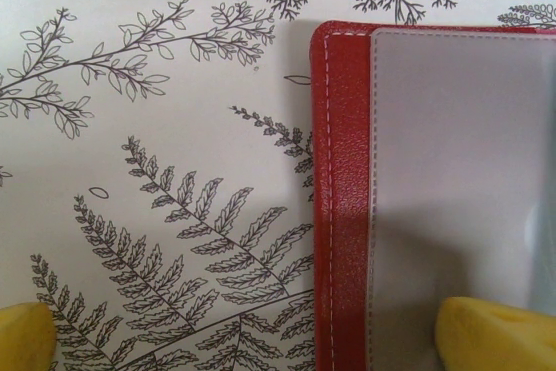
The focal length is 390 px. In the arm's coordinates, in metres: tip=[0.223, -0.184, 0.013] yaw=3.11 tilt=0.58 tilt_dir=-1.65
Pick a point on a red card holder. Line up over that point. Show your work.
Red card holder: pixel (341, 44)
Going straight down, the gripper lands at: (246, 315)
Error right in the image ≈ 0.023 m
Error up in the image ≈ 0.064 m
Image right, in the arm's axes = (cos(yaw), sin(yaw)) = (cos(3.11), sin(3.11)) = (-1.000, 0.032)
Image up, in the arm's axes = (-sin(yaw), cos(yaw)) = (-0.032, -1.000)
Move = error right * image right + error up * image up = 0.023 * (-1.000, 0.032) + 0.064 * (-0.032, -1.000) = (-0.025, -0.063) m
Target = tip + move = (0.223, -0.184) + (-0.025, -0.063) = (0.198, -0.247) m
Length of the move = sqrt((-0.025)^2 + (-0.063)^2) = 0.068 m
Already lined up (within 0.02 m)? 0.068 >= 0.02, so no
